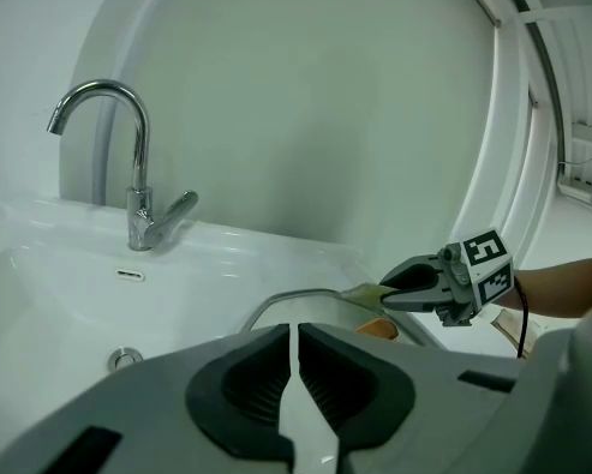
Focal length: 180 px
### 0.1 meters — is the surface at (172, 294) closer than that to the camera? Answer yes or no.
No

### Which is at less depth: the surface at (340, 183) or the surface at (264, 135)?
surface at (264, 135)

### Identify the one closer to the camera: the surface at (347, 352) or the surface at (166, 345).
surface at (347, 352)

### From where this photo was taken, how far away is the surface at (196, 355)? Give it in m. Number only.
0.060

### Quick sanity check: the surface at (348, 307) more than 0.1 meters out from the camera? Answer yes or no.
Yes

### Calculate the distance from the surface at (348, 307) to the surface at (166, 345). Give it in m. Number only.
0.351

